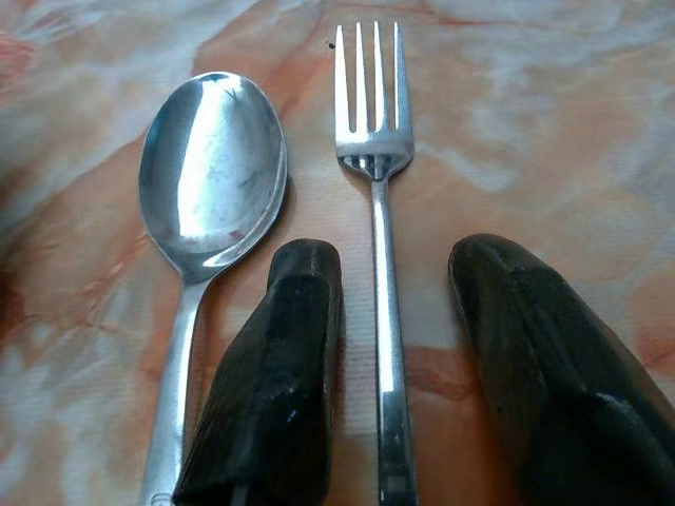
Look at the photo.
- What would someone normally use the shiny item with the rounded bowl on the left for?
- It is a spoon, normally used for scooping up and eating food such as soup or cereal.
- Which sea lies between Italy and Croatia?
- The Adriatic Sea lies between Italy and Croatia.
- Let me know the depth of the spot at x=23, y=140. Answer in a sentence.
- Measured from the camera, the spot at x=23, y=140 is 14.3 cm away.
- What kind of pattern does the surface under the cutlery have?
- Orange and white marbling
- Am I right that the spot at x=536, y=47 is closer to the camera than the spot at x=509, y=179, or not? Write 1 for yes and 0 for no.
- 0
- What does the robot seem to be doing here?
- It seems to be lining up its gripper around a fork, perhaps to pick it up.
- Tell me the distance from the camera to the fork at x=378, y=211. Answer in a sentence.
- The range from the camera to the fork at x=378, y=211 is 11.4 cm.
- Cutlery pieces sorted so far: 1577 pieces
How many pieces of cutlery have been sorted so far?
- 1577 pieces
